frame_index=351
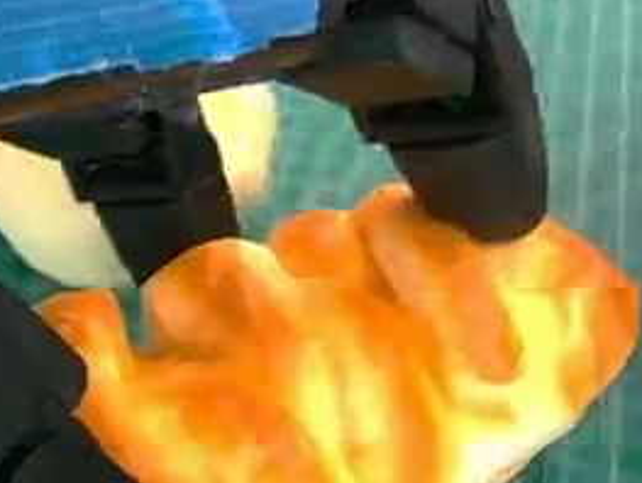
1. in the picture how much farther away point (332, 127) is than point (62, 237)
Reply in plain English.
Compared with point (62, 237), point (332, 127) is farther from the lens by 5.4 cm.
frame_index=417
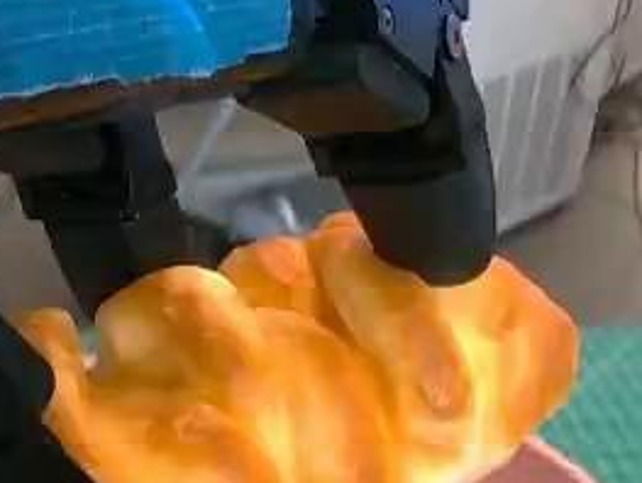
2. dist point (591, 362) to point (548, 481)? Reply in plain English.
The straight-line distance between point (591, 362) and point (548, 481) is 22.1 cm.
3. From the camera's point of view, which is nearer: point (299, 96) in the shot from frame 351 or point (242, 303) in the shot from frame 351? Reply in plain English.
Of point (299, 96) in the shot from frame 351 and point (242, 303) in the shot from frame 351, nearest the camera position is point (242, 303) in the shot from frame 351.
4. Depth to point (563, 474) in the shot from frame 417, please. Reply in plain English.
Point (563, 474) in the shot from frame 417 has a depth from the camera of 23.4 cm.
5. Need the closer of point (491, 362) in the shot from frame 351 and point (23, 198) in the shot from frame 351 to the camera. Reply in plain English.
Weighing point (491, 362) in the shot from frame 351 against point (23, 198) in the shot from frame 351 for camera distance, the nearer is point (491, 362) in the shot from frame 351.
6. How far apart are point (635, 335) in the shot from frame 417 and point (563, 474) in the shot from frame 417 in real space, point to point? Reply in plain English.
Point (635, 335) in the shot from frame 417 and point (563, 474) in the shot from frame 417 sit about 25.4 cm from each other.
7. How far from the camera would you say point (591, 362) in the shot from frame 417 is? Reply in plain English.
Point (591, 362) in the shot from frame 417 has a depth from the camera of 44.6 cm.
